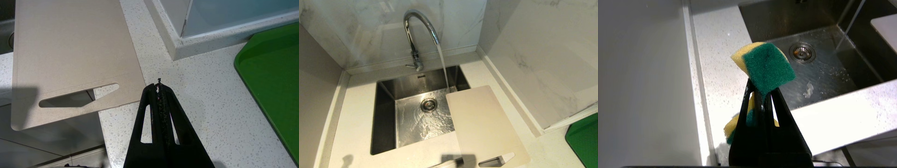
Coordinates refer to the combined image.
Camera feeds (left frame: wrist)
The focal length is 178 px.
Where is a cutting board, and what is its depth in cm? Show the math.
Location: (73, 51)
Edge pixels: (13, 63), (139, 63)
Size in pixels = 139 - 13 = 126 px
True size ≈ 25.1 cm
Depth = focal length × true size / size in pixels = 178 × 25.1 / 126 = 35.5 cm
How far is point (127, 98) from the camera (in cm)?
31.8
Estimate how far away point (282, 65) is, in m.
0.355
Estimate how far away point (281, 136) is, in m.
0.282
